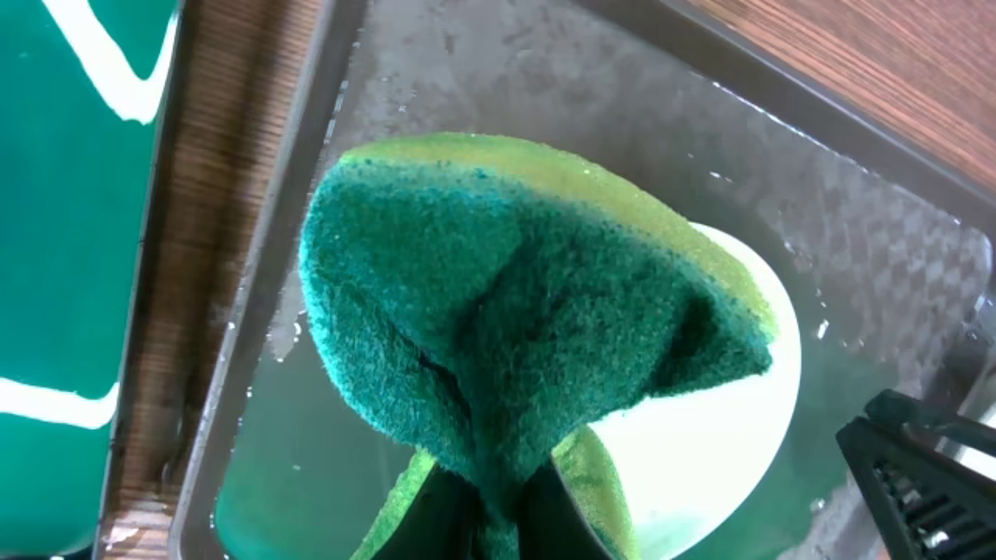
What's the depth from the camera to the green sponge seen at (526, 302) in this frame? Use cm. 7 centimetres
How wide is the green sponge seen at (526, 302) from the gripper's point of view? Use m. 0.06 metres
